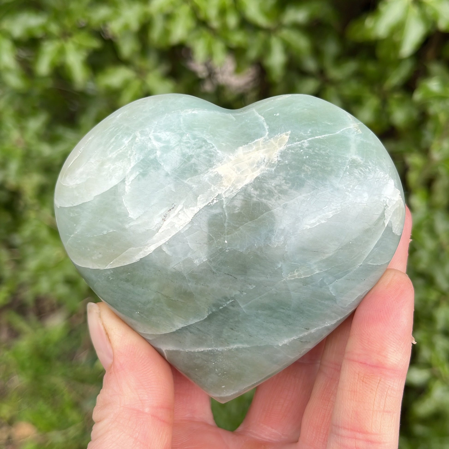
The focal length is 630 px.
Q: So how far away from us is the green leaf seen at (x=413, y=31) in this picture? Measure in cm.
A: 43.2
